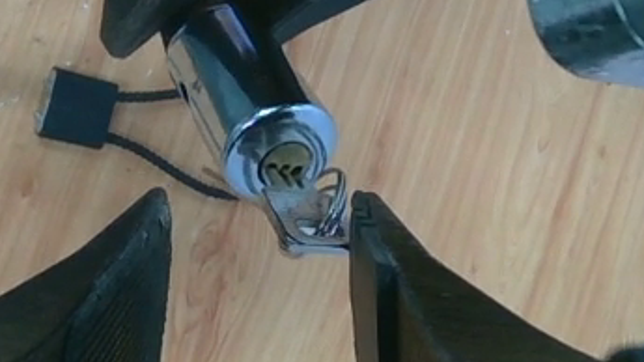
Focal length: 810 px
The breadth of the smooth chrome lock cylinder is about 23 millimetres.
